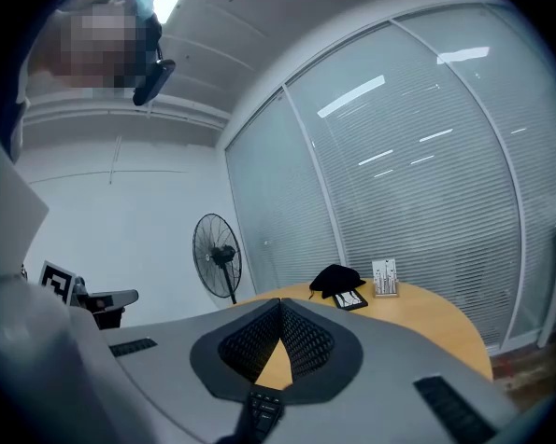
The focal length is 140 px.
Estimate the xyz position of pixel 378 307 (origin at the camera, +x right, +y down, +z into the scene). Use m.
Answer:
(0.342, 0.293, 0.369)

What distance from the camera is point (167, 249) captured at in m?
1.09

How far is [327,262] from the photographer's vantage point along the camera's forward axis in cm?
87.6

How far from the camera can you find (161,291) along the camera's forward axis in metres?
0.95

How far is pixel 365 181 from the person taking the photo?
2.201 feet

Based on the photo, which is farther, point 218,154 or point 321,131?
point 218,154

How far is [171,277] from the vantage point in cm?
104.6

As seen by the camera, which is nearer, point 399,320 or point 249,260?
point 399,320

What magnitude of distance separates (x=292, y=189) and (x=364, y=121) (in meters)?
0.64

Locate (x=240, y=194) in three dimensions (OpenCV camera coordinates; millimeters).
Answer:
(-393, -289, 1449)

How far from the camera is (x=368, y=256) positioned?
0.69m

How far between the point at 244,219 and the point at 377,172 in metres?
1.22

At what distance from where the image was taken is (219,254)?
1.15 m

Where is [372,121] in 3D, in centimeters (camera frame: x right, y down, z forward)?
(51.2, -56.0, 58.9)

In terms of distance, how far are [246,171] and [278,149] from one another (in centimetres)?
43.8

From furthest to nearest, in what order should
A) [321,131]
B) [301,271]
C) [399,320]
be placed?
[301,271] > [321,131] > [399,320]

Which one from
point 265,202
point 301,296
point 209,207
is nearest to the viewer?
point 301,296

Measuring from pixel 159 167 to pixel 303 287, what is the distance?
1.71m

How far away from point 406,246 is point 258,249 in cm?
116.8

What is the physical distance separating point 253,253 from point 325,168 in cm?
103.1

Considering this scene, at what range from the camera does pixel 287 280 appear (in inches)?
44.64

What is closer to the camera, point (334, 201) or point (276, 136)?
point (334, 201)

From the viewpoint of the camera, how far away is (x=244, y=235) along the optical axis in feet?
4.86
